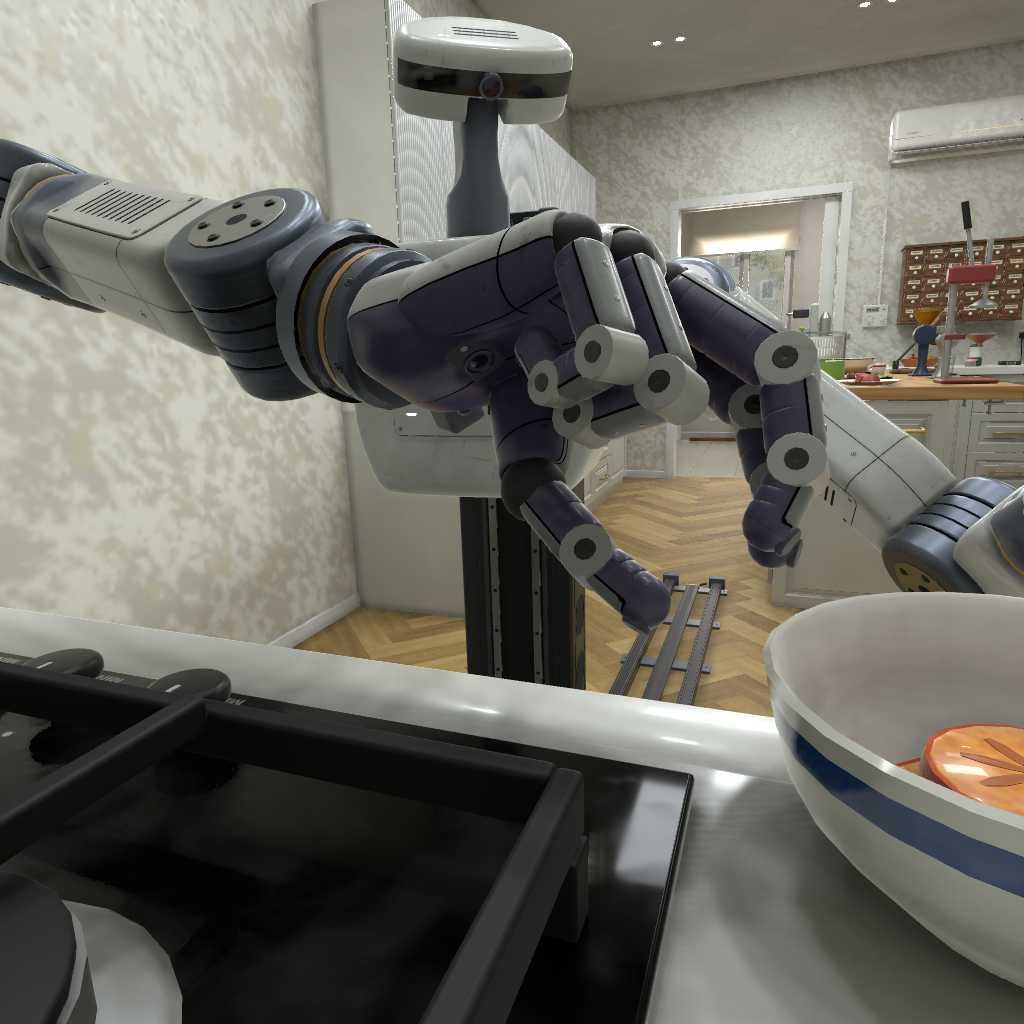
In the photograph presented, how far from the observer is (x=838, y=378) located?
118.62 inches

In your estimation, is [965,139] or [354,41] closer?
[354,41]

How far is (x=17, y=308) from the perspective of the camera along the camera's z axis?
5.492 ft

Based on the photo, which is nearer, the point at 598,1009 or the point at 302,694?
the point at 598,1009

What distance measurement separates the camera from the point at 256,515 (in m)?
2.48

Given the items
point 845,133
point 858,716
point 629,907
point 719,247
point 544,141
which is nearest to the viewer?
point 629,907

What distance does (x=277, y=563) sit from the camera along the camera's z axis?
8.542ft

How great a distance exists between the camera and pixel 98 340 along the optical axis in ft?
6.16

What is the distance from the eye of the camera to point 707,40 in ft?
14.74

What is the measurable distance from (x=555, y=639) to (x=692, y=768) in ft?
2.39

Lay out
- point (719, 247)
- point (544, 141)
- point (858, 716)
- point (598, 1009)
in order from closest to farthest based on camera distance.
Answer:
point (598, 1009), point (858, 716), point (544, 141), point (719, 247)

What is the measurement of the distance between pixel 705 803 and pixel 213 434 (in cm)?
232.0

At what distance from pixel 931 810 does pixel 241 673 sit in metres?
0.30

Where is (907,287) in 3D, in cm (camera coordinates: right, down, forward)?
(285.1, -161.9, 500.8)

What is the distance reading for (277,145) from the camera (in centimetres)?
249.3

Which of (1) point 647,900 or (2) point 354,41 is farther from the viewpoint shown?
(2) point 354,41

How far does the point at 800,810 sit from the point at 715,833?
0.03 m

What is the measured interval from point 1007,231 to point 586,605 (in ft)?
14.26

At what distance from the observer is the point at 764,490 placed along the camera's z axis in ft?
0.60

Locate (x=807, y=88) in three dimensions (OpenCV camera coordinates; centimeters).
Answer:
(217.4, -311.6, 511.0)

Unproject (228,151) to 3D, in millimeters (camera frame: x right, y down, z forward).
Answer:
(-929, -1182, 2277)

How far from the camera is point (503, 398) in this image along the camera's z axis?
0.24 metres

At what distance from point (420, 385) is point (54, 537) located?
6.329ft
